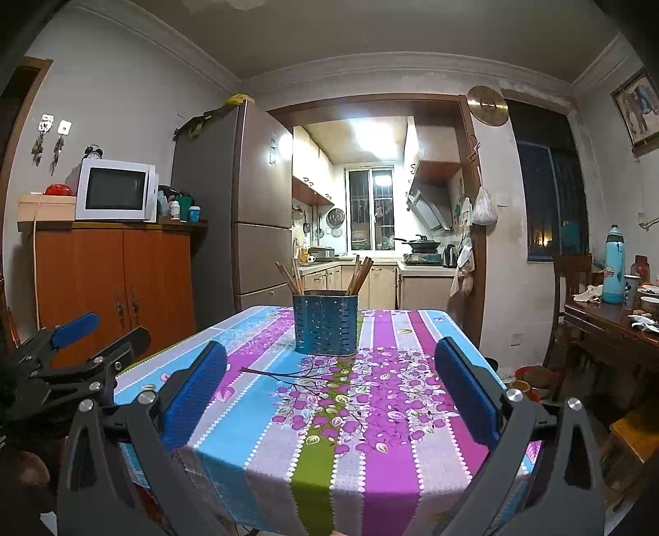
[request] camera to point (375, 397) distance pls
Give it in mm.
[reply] ~378 mm
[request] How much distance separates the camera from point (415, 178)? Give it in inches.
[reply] ~88.6 in
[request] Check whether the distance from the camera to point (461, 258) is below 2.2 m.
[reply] yes
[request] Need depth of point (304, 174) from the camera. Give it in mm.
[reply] ~2484 mm
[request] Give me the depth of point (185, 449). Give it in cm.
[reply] ~23.2 cm
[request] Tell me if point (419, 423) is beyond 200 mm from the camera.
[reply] yes
